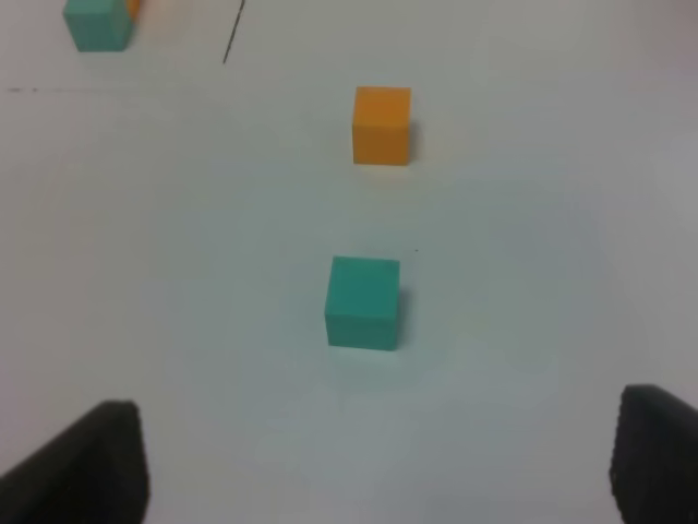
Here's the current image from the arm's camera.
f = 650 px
Point to a teal cube, then give the depth in mm.
=> [363, 301], 370 millimeters
Compared to 80 millimeters, is the orange cube seen at [382, 127] wider?
=> no
